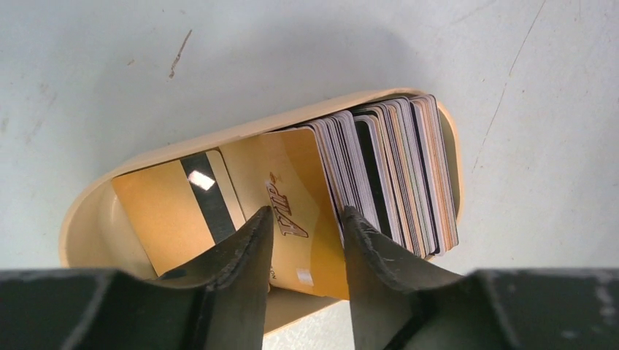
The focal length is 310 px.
[request] Looking at this photo, what's the depth of point (443,18)?
[reply] approx. 19.3 cm
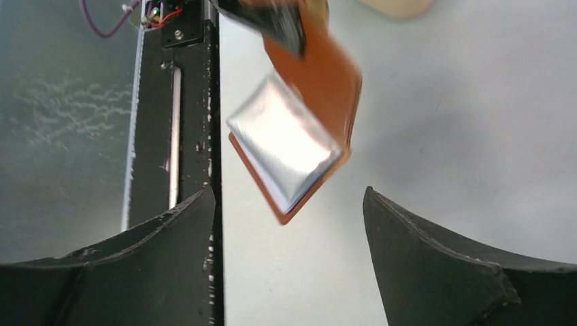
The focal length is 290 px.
[request] Looking at this photo, what's the depth of point (214,112)?
[reply] approx. 41.7 cm
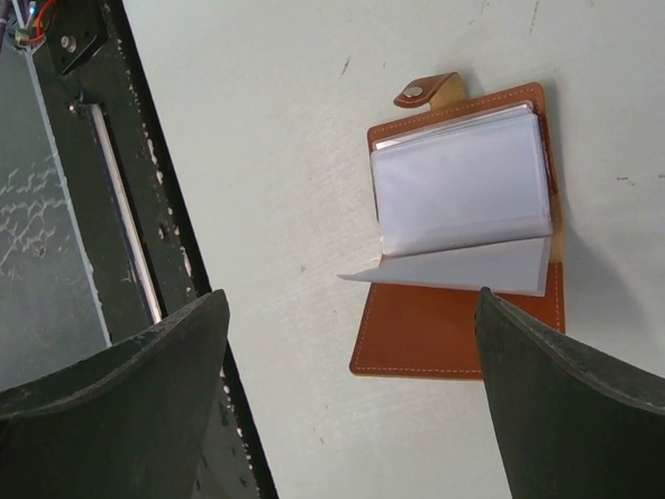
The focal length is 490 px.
[request] Looking at this photo, what's the depth of point (509,180)?
[reply] approx. 24.5 cm
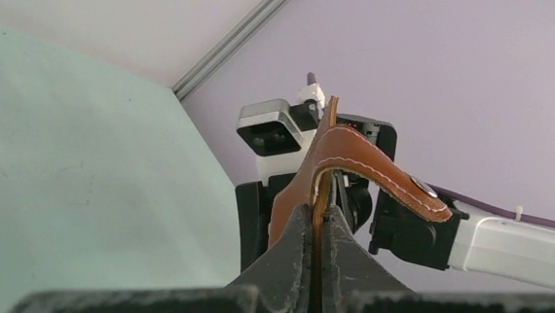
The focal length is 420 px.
[request] Looking at this photo, what's the depth of point (221,6)?
[reply] approx. 85.2 cm
